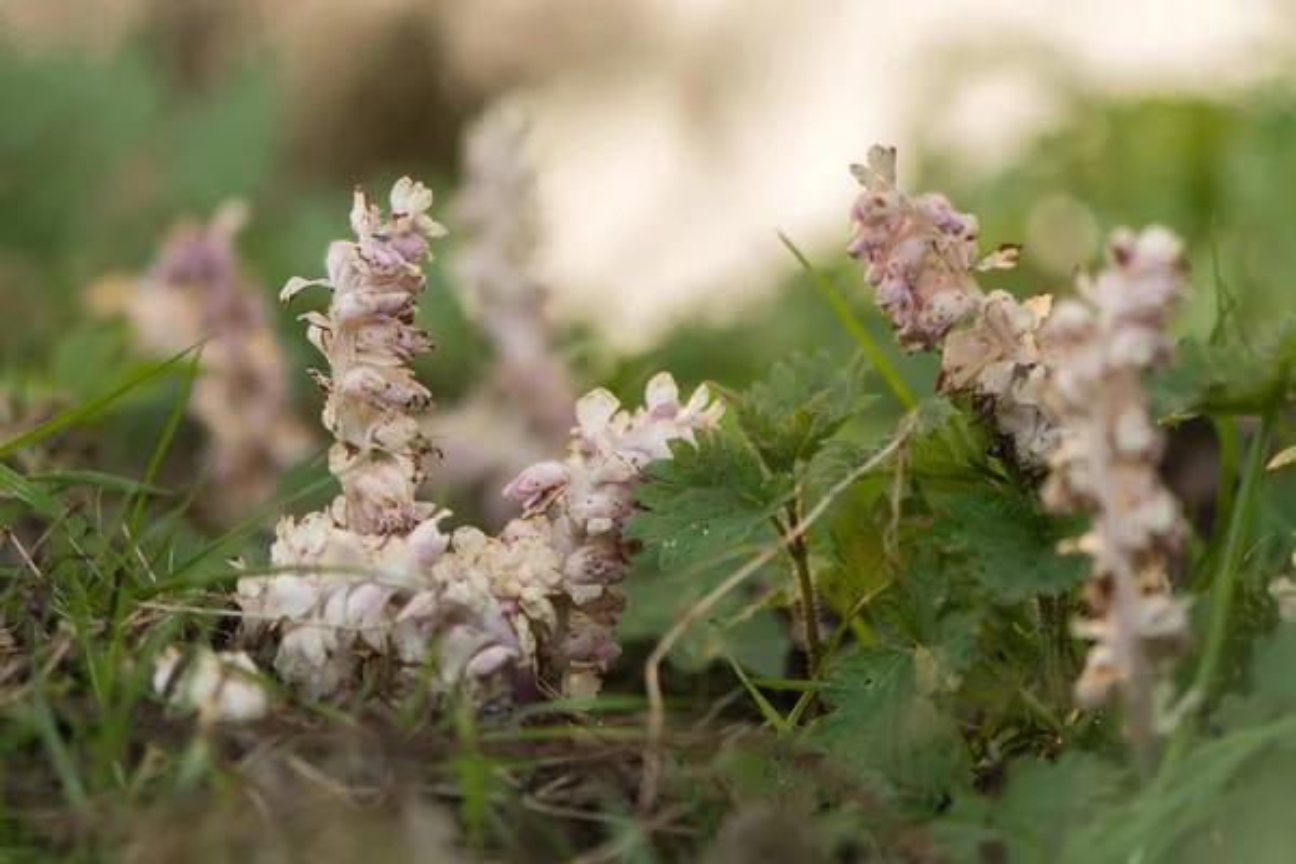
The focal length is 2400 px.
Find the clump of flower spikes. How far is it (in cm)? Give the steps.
Location: (1119, 469)
Edge pixels: (1115, 236), (1137, 746)
Apparent span = sqrt((1137 - 1115)^2 + (746 - 236)^2) = 510 px
True span: about 13.0 cm
Depth = focal length * true span / apparent span = 2400 * 13.0 / 510 = 61.2 cm
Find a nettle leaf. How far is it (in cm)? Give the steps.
Location: (707, 500)
Edge pixels: (627, 534), (785, 474)
Apparent span = sqrt((785 - 627)^2 + (534 - 474)^2) = 169 px
True span: about 5.0 cm
Depth = focal length * true span / apparent span = 2400 * 5.0 / 169 = 71.0 cm
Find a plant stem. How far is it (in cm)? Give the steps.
Location: (1225, 584)
Edge pixels: (1165, 774), (1269, 411)
Apparent span = sqrt((1269 - 1165)^2 + (774 - 411)^2) = 378 px
True span: about 11.0 cm
Depth = focal length * true span / apparent span = 2400 * 11.0 / 378 = 69.8 cm
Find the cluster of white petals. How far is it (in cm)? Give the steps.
Location: (402, 538)
Edge pixels: (359, 193), (497, 694)
Apparent span = sqrt((497 - 359)^2 + (694 - 193)^2) = 520 px
True span: about 15.5 cm
Depth = focal length * true span / apparent span = 2400 * 15.5 / 520 = 71.5 cm
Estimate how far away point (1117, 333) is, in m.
0.605
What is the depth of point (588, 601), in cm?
72.4
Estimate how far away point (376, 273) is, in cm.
70.7
